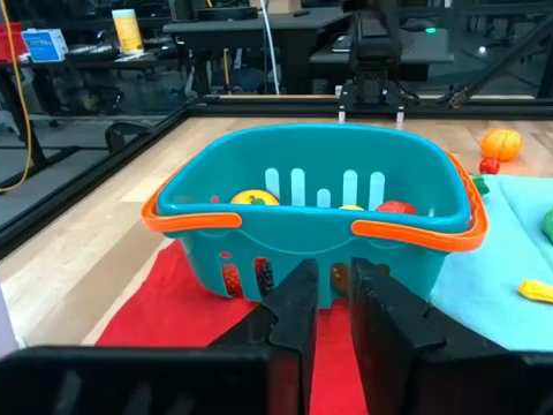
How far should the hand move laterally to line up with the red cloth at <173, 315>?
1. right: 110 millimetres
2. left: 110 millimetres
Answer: 2
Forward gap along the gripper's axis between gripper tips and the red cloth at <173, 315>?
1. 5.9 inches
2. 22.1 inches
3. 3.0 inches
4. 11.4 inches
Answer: 1
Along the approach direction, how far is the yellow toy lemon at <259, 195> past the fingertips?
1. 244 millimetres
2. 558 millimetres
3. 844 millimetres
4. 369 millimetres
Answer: 1
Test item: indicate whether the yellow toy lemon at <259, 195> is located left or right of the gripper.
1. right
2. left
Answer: 2
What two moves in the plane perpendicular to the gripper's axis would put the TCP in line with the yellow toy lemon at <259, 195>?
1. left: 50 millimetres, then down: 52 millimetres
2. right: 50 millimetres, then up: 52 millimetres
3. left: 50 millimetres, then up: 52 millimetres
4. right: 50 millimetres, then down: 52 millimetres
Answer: 1
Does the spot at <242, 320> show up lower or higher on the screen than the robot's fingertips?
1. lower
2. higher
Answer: 1
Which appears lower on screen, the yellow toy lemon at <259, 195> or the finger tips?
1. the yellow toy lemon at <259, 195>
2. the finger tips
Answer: 2
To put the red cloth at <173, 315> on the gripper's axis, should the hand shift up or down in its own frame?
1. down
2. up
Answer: 1
